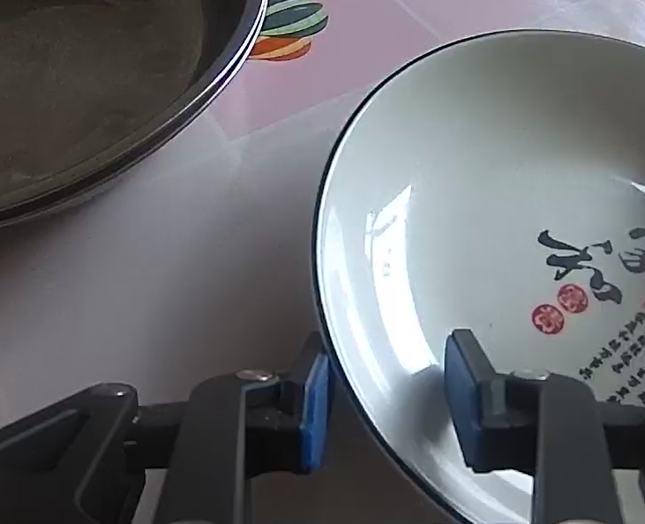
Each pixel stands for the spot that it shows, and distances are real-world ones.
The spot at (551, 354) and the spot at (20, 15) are 25 centimeters apart.
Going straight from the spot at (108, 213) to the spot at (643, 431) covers 17 centimeters.
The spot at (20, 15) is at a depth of 25 centimeters.
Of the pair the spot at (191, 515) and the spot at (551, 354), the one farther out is the spot at (551, 354).
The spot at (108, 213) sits 21 centimeters from the camera.
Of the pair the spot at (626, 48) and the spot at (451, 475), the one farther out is the spot at (626, 48).
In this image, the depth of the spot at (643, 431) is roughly 9 centimeters.
